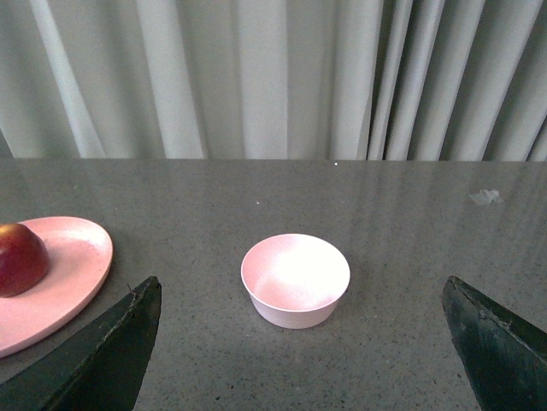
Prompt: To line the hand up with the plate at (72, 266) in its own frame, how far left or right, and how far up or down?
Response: Left 10.6 inches / down 8.4 inches

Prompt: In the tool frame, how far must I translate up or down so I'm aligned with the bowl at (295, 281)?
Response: Down 8.7 inches

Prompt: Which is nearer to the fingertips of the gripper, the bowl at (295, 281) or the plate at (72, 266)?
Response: The bowl

